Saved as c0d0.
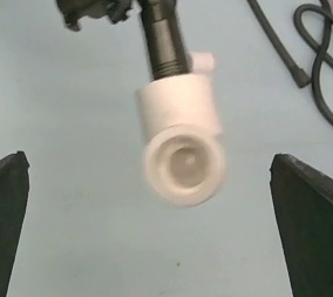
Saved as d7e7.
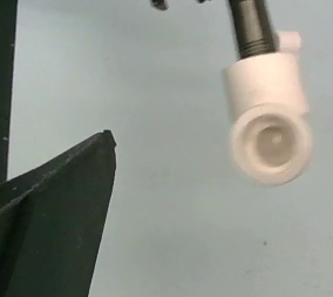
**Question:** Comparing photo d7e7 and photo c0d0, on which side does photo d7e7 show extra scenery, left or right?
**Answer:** Left.

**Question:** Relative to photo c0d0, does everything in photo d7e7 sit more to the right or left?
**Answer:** Right.

